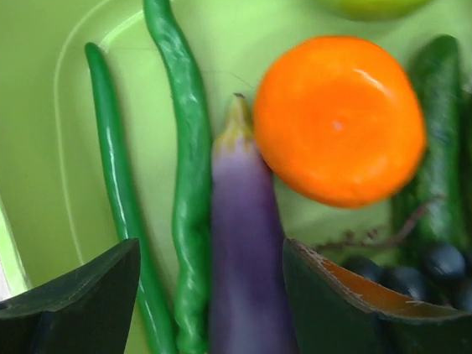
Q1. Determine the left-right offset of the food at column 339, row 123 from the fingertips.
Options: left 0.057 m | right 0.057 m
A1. right 0.057 m

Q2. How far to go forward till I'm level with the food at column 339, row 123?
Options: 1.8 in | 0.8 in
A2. 1.8 in

